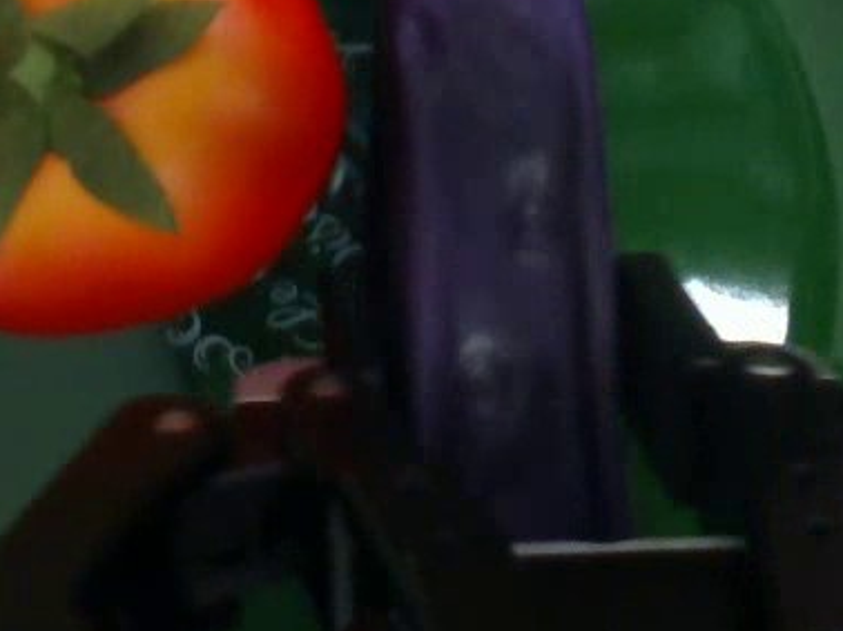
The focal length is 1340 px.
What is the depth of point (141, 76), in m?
0.168
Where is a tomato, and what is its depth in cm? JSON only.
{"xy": [68, 99], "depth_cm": 16.8}
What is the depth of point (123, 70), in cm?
16.8
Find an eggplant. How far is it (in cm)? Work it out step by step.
Location: (485, 90)
Opposite edges: (382, 98), (593, 85)
Size in pixels = √((593 - 382)² + (98 - 85)²) = 211 px
Actual size ≈ 2.7 cm
Depth = focal length · actual size / size in pixels = 1340 · 2.7 / 211 = 17.1 cm
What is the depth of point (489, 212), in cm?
16.9
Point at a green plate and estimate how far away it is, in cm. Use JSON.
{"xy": [826, 68], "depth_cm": 21.2}
